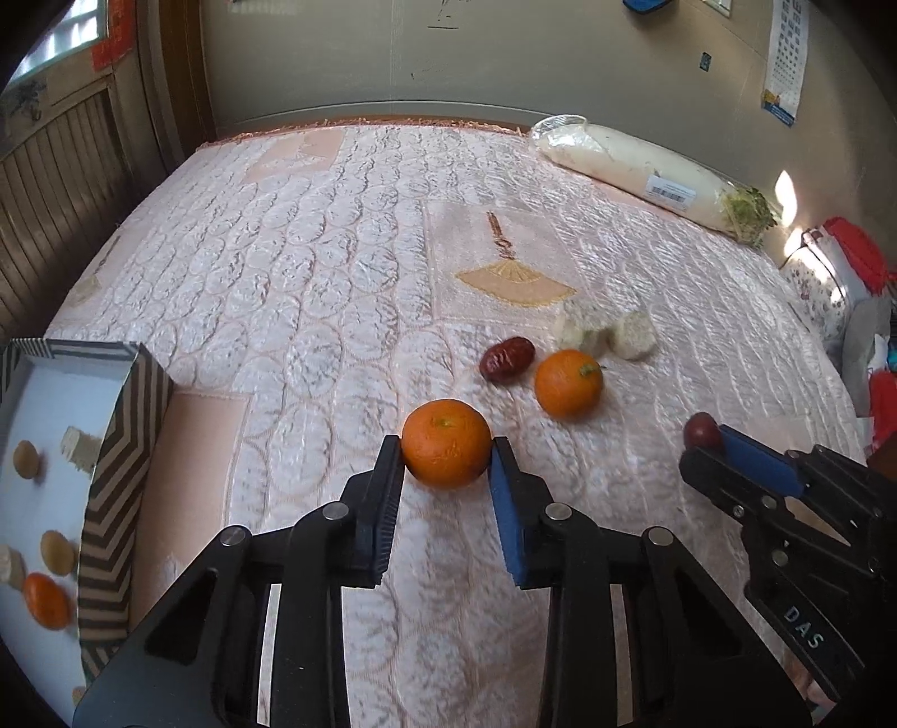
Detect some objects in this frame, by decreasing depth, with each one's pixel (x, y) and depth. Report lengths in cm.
- long white radish: [665, 178]; 27.2 cm
- red date: [505, 360]; 15.8 cm
- orange tomato: [568, 384]; 14.1 cm
- orange tomato: [446, 444]; 10.6 cm

